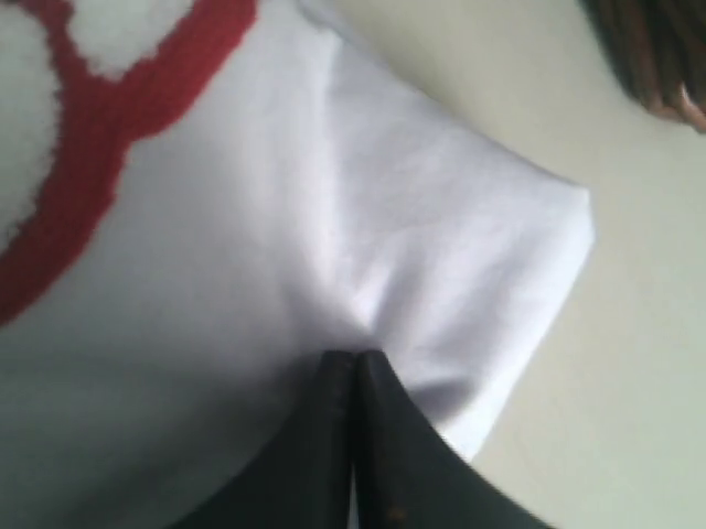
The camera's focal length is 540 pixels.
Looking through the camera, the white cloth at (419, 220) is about 0.126 m away.
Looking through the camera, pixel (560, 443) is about 0.146 m away.
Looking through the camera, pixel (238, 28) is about 0.115 m away.
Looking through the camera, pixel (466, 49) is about 0.141 m away.
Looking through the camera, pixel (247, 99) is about 0.115 m away.
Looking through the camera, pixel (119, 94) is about 0.104 m away.
